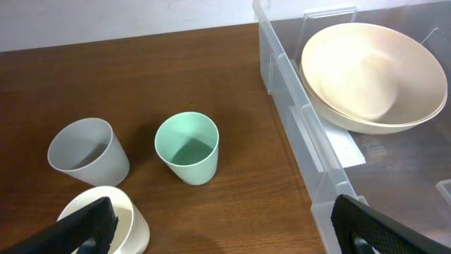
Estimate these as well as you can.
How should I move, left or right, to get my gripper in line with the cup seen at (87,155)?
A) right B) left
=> B) left
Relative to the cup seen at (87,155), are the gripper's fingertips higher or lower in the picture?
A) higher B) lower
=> B) lower
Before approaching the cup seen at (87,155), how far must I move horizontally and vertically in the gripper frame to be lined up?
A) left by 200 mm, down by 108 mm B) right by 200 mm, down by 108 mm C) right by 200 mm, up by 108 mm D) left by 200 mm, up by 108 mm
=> A) left by 200 mm, down by 108 mm
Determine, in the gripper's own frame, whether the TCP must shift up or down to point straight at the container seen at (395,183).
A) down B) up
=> A) down
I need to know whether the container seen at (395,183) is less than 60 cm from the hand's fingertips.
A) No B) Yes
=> B) Yes
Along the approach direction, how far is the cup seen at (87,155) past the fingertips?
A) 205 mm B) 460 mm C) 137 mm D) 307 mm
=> A) 205 mm
